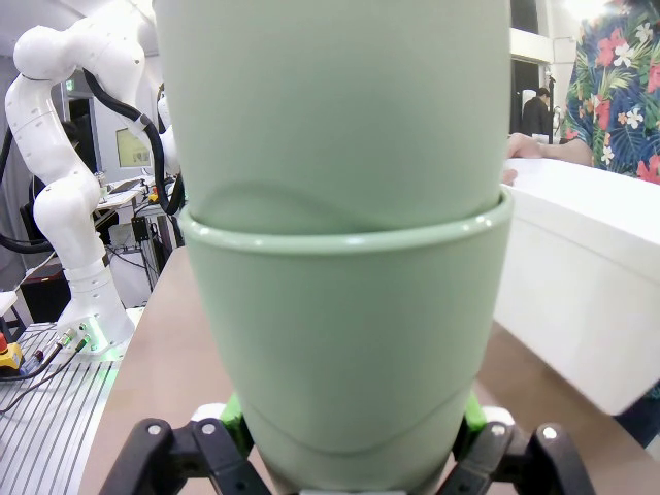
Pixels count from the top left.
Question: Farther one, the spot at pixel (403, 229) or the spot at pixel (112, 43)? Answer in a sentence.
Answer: It would be the spot at pixel (112, 43).

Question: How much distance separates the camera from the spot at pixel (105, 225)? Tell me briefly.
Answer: Around 2439 mm.

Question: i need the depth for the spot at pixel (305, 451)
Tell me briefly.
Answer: Looks like 82 mm.

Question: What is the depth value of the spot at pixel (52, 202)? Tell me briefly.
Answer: Around 567 mm.

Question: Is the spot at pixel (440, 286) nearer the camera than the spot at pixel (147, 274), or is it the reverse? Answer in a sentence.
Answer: The spot at pixel (440, 286) is closer to the camera.

